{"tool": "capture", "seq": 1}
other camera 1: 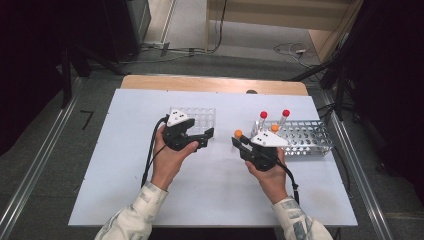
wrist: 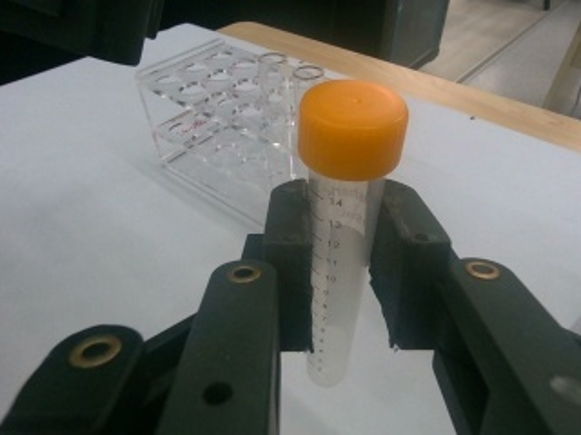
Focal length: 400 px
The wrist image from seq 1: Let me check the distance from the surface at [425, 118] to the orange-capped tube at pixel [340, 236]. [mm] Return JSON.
{"result_mm": 310}
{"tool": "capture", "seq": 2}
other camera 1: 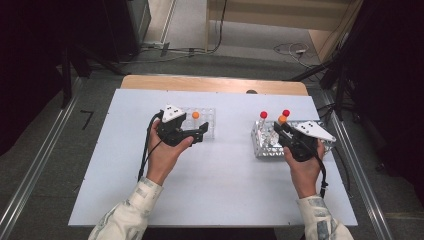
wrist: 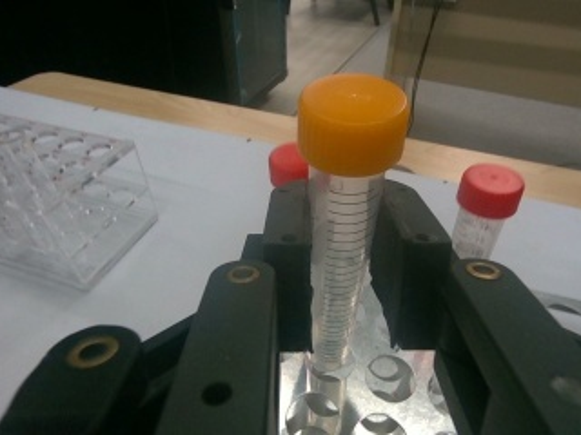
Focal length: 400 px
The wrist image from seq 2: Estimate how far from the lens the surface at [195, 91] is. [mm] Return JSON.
{"result_mm": 1535}
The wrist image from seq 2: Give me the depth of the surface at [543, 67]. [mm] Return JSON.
{"result_mm": 1246}
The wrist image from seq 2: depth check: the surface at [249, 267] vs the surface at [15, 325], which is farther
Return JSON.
{"result": "surface at [15, 325]"}
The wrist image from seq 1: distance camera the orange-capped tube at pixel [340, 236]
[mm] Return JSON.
{"result_mm": 80}
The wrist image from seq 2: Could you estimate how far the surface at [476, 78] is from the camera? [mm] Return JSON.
{"result_mm": 1343}
